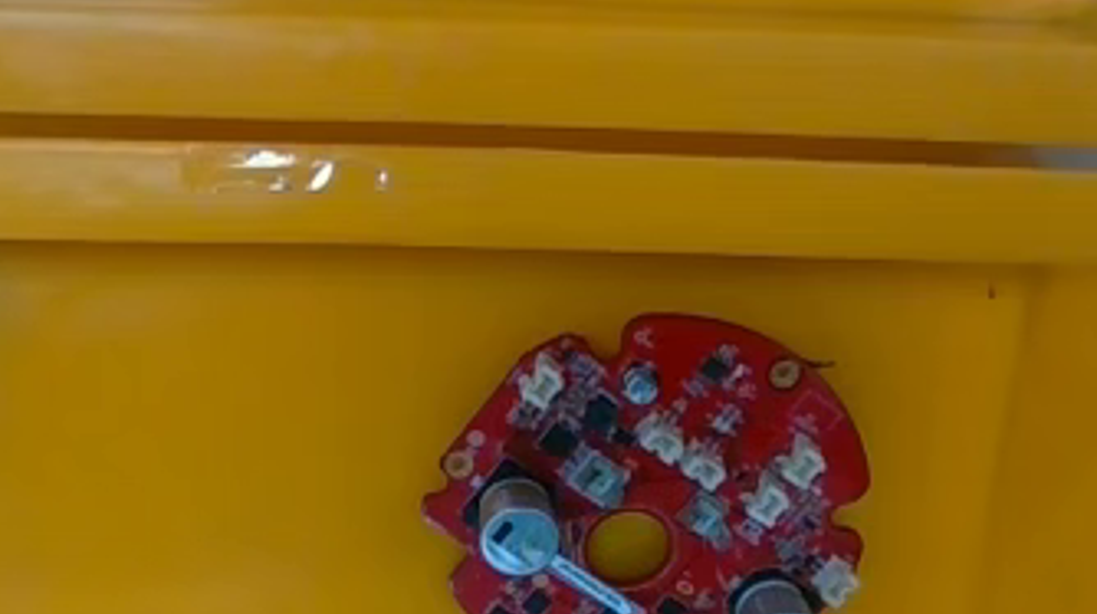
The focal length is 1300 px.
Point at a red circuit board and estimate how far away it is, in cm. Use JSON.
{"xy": [566, 418], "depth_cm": 26.6}
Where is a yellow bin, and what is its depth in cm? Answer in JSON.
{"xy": [116, 60], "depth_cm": 19.1}
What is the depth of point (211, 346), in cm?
26.6
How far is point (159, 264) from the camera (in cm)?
25.9
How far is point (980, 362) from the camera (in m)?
0.282
